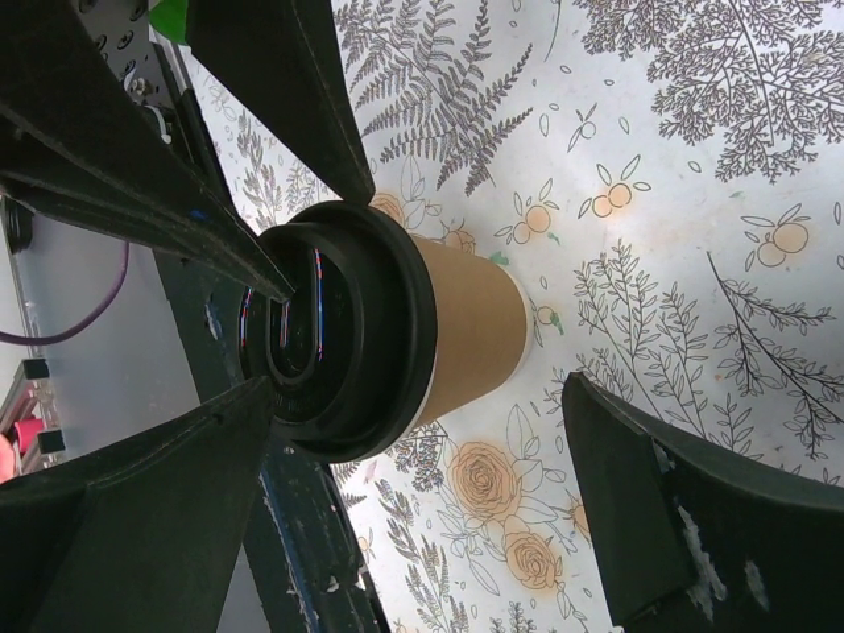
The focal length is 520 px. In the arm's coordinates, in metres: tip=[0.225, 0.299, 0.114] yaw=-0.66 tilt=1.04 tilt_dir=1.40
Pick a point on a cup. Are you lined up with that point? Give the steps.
Cup: at (400, 329)
Spot straight below the gripper: (423, 387)
Error right in the image ≈ -0.006 m
Error up in the image ≈ 0.016 m
Image right, in the arm's axes = (cos(yaw), sin(yaw)) = (cos(-0.66), sin(-0.66)) = (0.790, -0.613)
Image up, in the arm's axes = (-sin(yaw), cos(yaw)) = (0.613, 0.790)
Move = error right · image right + error up · image up = -0.006 · (0.790, -0.613) + 0.016 · (0.613, 0.790) = (0.005, 0.016) m
Goal = tip + move = (0.225, 0.299) + (0.005, 0.016) = (0.230, 0.315) m
Length of the move = √(0.005² + 0.016²) = 0.017 m
Lined up (within 0.02 m)? 0.017 < 0.02, so yes
